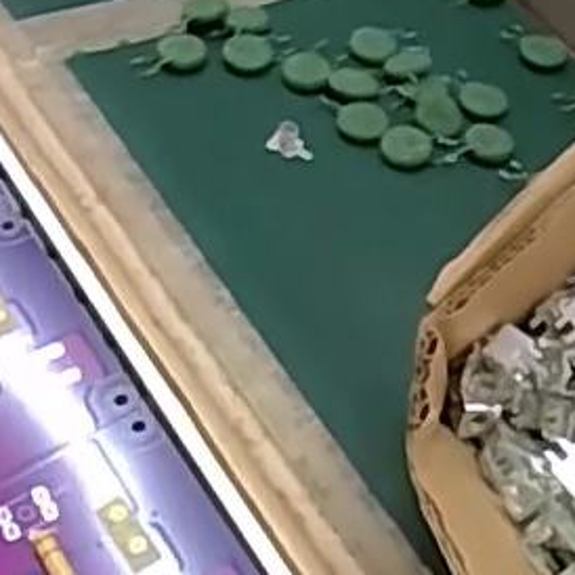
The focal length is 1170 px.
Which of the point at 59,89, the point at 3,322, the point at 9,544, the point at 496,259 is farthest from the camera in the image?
the point at 59,89

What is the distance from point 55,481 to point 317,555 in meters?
0.07

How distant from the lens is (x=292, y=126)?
1.262 ft

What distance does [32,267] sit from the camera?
1.212ft

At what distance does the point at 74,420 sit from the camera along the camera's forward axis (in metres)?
0.33

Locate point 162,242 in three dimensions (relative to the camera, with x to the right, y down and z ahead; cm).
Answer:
(-3.7, -1.4, 35.4)

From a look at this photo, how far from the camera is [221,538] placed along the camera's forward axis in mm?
314

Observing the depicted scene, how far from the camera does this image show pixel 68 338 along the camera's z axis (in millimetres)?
351

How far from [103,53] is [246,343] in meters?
0.13

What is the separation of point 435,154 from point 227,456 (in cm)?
12.8

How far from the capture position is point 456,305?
0.858 ft

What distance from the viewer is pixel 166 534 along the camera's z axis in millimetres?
314

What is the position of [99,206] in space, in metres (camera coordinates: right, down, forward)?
(-0.057, -0.025, 0.365)

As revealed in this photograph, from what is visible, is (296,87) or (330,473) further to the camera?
(296,87)

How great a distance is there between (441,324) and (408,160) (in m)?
0.13

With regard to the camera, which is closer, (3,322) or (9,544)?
(9,544)

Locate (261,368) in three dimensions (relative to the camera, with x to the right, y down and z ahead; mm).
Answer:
(-7, 22, 328)

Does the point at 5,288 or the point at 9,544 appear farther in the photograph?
the point at 5,288

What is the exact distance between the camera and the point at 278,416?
1.047 feet

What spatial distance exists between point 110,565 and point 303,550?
0.05m

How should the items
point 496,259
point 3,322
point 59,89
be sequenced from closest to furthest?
point 496,259, point 3,322, point 59,89

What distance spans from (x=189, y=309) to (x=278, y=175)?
0.212 feet

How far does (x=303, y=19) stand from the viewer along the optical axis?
426 mm
